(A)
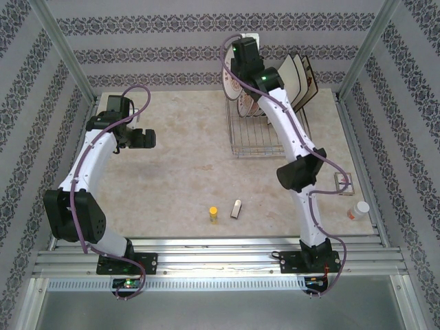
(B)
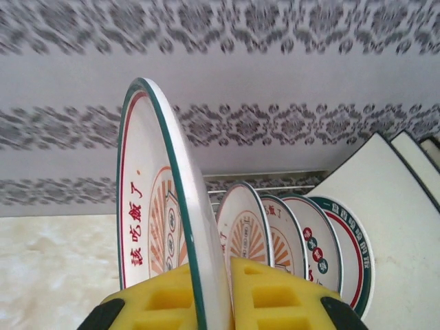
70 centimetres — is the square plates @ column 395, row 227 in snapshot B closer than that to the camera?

yes

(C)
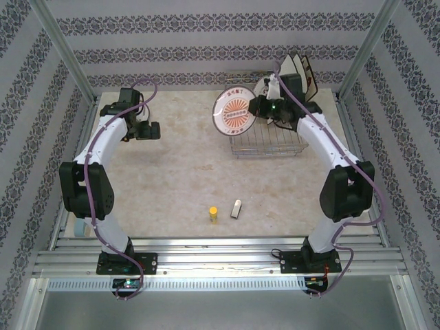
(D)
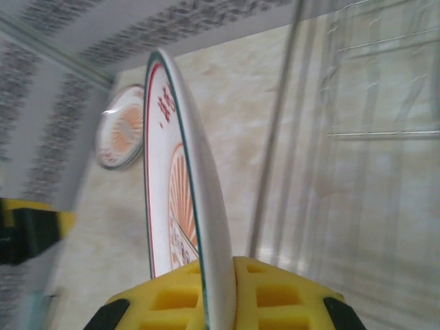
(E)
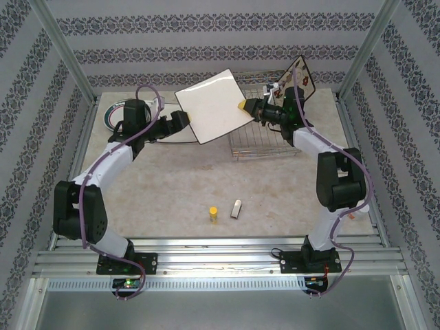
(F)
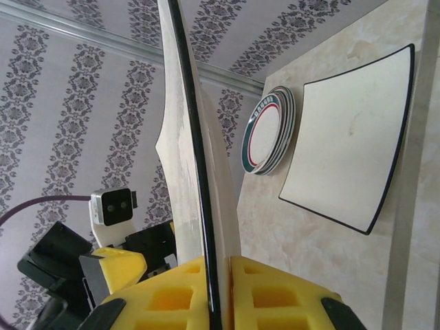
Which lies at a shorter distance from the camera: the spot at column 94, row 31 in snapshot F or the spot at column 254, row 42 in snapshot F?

the spot at column 254, row 42 in snapshot F

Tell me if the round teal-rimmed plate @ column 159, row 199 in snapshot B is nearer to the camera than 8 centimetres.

no

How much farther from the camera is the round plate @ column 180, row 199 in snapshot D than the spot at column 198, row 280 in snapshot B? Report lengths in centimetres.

10.2 centimetres

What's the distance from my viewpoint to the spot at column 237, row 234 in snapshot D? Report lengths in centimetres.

36.5 centimetres

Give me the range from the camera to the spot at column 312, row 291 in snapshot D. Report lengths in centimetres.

6.7 centimetres

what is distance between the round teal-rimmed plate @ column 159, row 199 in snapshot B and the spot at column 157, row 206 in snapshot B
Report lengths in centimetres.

0.8 centimetres

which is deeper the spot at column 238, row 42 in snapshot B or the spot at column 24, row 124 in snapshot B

the spot at column 24, row 124 in snapshot B

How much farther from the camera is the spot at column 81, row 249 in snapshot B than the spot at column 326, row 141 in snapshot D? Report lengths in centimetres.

11.8 centimetres

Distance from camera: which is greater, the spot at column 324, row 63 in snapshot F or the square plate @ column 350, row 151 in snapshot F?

the spot at column 324, row 63 in snapshot F

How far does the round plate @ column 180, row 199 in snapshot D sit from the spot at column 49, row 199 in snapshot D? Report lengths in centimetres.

69.2 centimetres

